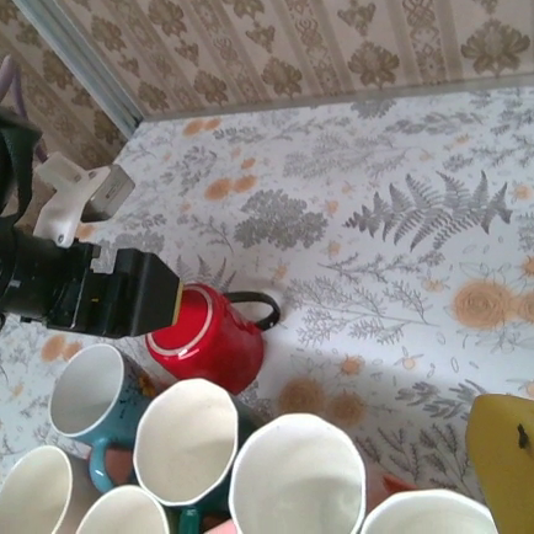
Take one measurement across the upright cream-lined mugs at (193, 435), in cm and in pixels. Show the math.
Real size ≈ 8.2 cm
Edge pixels: (167, 507), (213, 384)
Apparent size = √((213 - 167)² + (507 - 384)²) = 131 px
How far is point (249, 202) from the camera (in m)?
0.615
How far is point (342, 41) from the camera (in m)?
0.616
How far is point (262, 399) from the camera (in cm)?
44.2
